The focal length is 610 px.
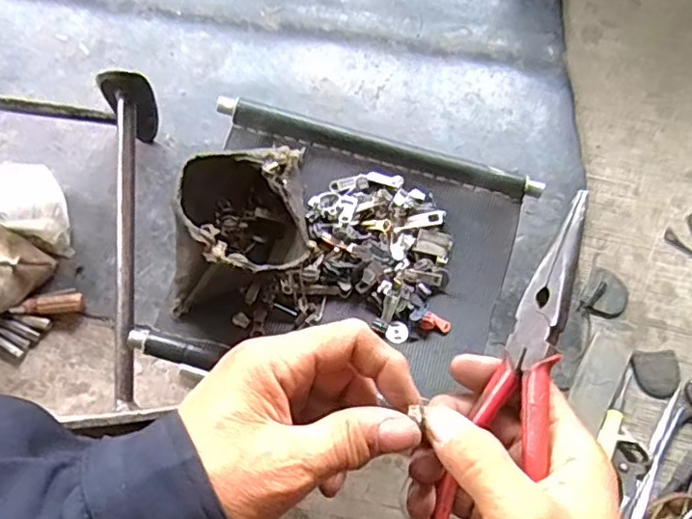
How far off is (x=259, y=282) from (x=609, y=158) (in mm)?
521

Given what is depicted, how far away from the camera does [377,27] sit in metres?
0.825

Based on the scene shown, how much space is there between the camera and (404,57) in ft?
2.668

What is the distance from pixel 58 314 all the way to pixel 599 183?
0.672 m

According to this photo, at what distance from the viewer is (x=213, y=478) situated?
0.783 ft

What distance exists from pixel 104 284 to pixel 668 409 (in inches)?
25.87

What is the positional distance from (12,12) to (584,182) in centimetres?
77.2

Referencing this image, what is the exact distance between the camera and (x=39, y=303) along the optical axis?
0.672 m

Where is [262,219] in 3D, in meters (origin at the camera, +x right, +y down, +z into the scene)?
(-0.068, -0.033, 0.496)

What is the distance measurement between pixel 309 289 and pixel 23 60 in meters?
0.552

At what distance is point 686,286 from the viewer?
2.434 ft

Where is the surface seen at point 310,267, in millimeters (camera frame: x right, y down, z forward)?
(-29, 7, 494)

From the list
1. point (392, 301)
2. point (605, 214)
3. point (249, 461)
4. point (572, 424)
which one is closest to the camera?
point (249, 461)

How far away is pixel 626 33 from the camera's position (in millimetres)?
836

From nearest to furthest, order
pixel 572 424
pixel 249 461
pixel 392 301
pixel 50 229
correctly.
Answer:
pixel 249 461, pixel 572 424, pixel 392 301, pixel 50 229

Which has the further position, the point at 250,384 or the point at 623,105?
the point at 623,105

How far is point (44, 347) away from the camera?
0.676 m

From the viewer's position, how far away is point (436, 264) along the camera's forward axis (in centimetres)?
51.8

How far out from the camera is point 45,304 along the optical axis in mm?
674

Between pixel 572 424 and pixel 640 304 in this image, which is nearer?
pixel 572 424

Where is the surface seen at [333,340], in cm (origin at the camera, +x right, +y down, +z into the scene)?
(-0.6, 3.6, 27.6)

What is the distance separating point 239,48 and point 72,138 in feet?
0.793

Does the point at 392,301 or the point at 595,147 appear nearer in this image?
the point at 392,301
